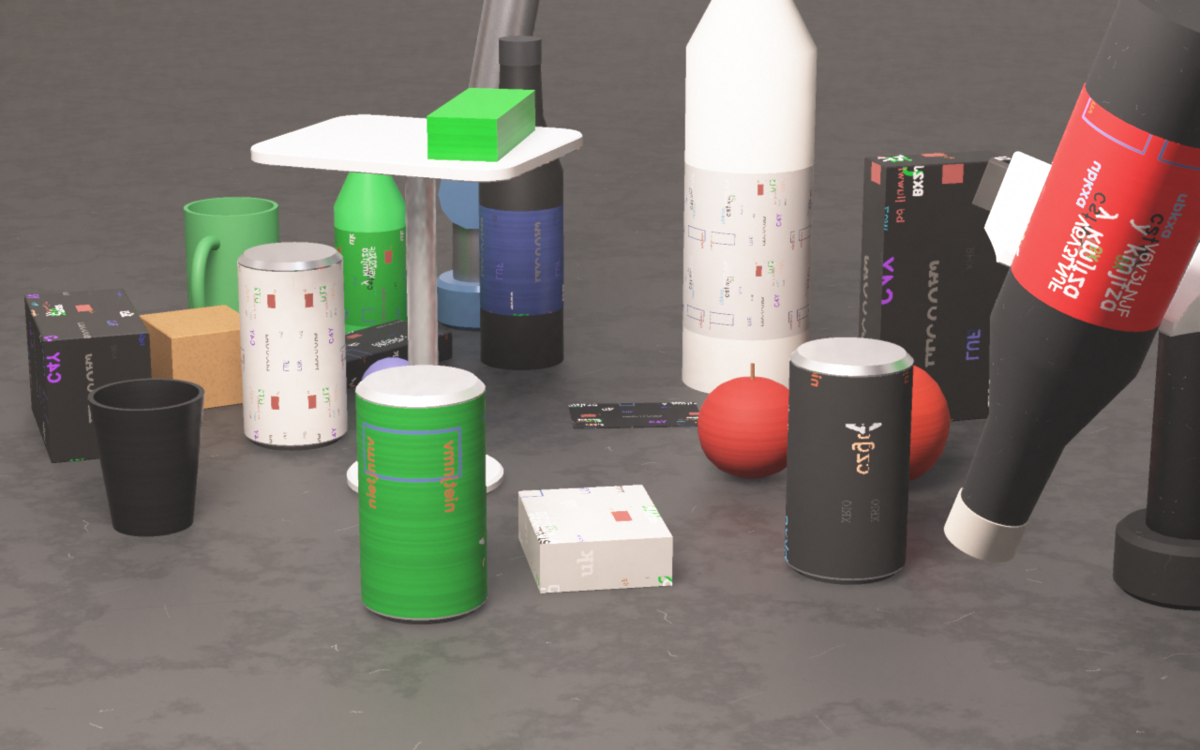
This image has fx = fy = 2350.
> distance from camera to the cup at column 149, row 452?
1) 52 centimetres 2) 83 centimetres 3) 131 centimetres
3) 131 centimetres
> distance from camera to the can at column 848, row 459?
1) 59 centimetres 2) 124 centimetres
2) 124 centimetres
> distance from camera to the card at column 634, row 415?
1) 273 centimetres 2) 479 centimetres 3) 156 centimetres
3) 156 centimetres
> distance from camera to the spot at pixel column 185, row 302?
1) 376 centimetres 2) 186 centimetres
2) 186 centimetres
> distance from camera to the spot at pixel column 341, row 353?
1) 149 centimetres 2) 51 centimetres 3) 73 centimetres 4) 104 centimetres
1) 149 centimetres
> distance from camera to the spot at pixel column 854, row 308?
1) 47 centimetres 2) 184 centimetres 3) 93 centimetres 4) 366 centimetres
2) 184 centimetres
